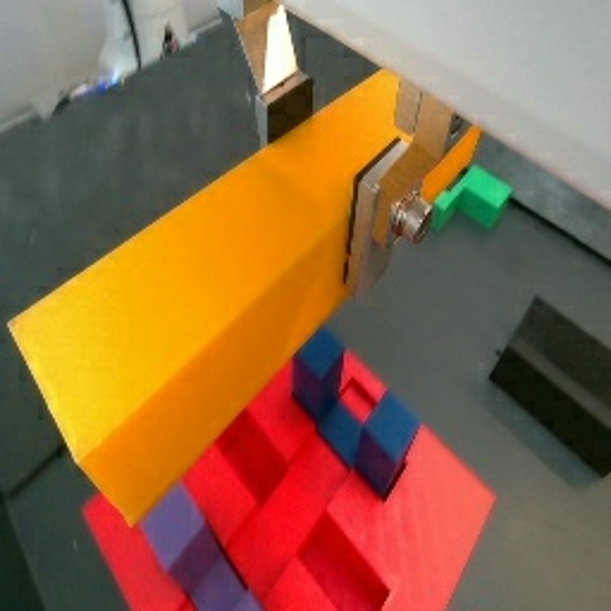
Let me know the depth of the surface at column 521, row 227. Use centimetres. Approximately 52.4 cm.
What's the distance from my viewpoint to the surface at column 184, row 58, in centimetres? Roughly 42.3 cm.
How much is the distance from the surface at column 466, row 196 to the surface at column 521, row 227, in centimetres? About 8.5 cm.
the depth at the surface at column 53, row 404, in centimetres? Close to 9.0 cm.
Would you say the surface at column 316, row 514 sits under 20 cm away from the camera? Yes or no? no
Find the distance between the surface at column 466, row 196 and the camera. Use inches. It's 20.6 in away.
